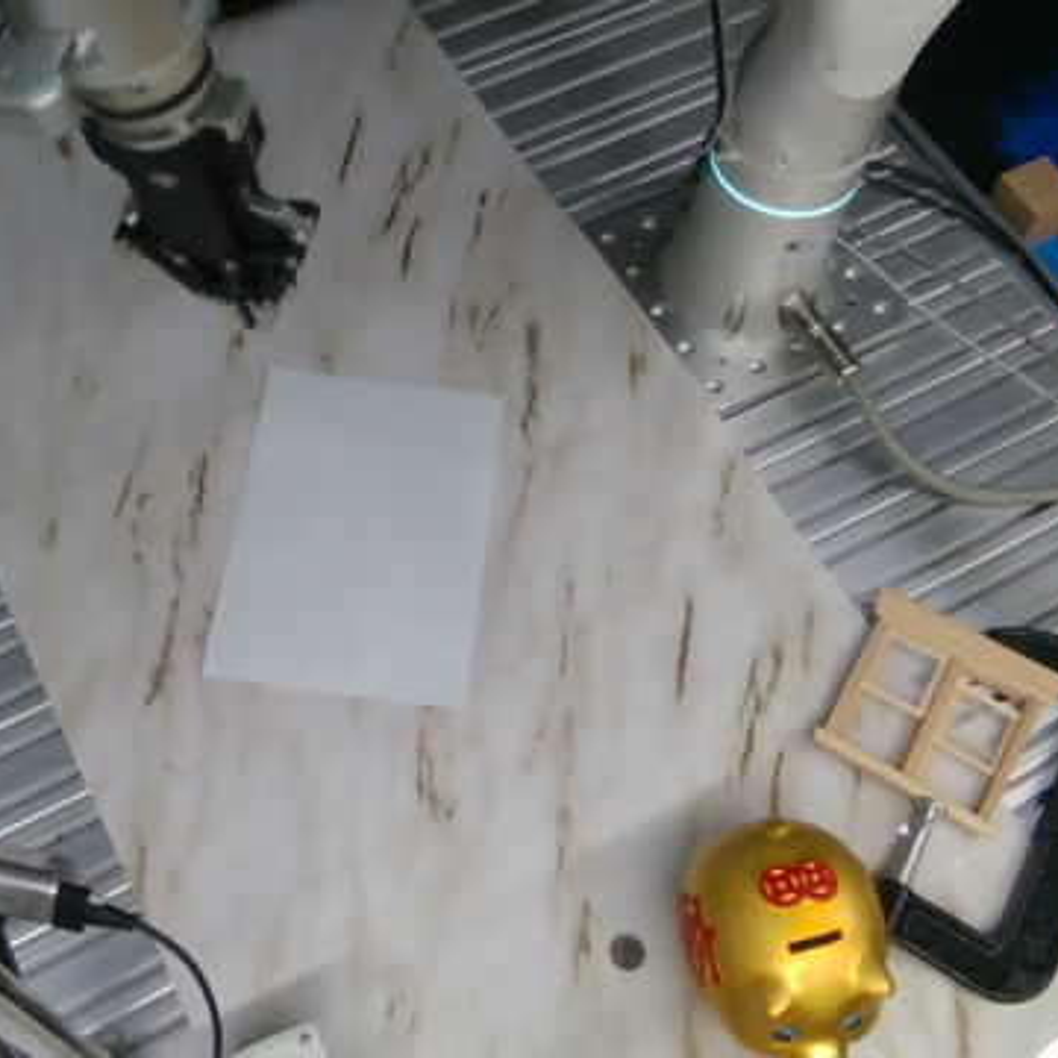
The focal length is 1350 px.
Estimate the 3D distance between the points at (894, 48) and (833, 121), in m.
0.071
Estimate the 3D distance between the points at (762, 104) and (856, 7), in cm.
13.0
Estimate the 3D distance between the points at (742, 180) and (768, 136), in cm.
5.6
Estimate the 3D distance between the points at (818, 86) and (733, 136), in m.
0.101
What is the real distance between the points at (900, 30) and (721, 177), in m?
0.203
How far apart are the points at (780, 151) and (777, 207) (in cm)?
5.8
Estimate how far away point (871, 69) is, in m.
0.943
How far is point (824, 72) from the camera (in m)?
0.946
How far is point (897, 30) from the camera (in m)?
0.913
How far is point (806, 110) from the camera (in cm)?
98.2
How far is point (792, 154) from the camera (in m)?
1.021
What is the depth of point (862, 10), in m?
0.882
